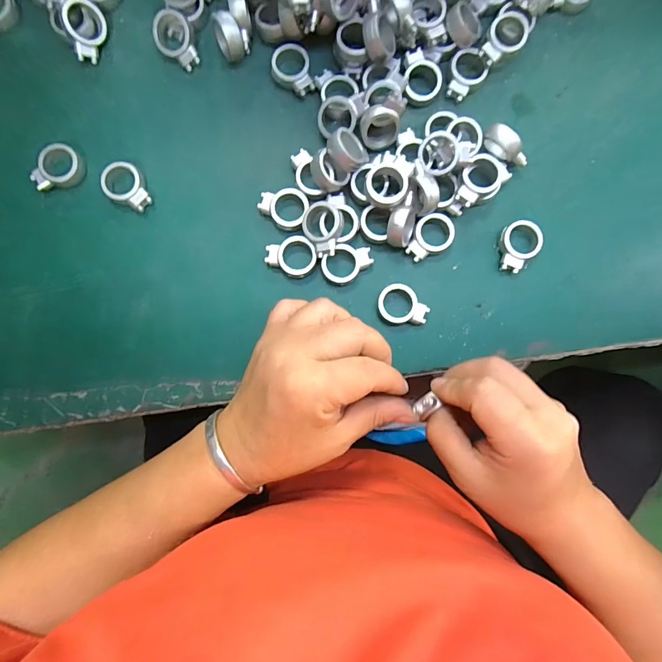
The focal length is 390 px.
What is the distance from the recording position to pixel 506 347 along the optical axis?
0.264 metres

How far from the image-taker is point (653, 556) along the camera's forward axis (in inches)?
9.12

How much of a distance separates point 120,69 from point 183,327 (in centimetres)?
18.6

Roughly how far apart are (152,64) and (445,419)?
309 millimetres

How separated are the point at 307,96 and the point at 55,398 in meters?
0.265

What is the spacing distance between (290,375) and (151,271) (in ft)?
0.450

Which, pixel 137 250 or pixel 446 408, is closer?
pixel 446 408

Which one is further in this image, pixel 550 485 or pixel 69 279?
pixel 69 279

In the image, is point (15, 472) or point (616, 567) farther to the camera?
point (15, 472)

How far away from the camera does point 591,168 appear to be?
269mm

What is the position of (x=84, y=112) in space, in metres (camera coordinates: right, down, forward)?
(-0.170, -0.151, 0.269)

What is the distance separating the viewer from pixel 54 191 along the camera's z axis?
0.865 feet

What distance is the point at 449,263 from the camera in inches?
10.52

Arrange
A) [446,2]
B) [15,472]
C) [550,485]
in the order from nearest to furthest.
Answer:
[550,485] → [446,2] → [15,472]

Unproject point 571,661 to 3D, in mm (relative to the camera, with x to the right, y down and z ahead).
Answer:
(103, 141, 167)

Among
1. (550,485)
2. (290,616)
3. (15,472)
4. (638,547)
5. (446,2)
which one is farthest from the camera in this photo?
(15,472)

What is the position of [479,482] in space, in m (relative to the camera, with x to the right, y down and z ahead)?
(0.084, 0.085, 0.220)

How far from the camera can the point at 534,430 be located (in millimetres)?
196

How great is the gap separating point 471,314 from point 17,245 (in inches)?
12.10

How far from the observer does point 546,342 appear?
266mm

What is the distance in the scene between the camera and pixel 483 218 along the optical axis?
0.270 m

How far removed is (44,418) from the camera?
10.19 inches

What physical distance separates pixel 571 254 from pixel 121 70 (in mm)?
336
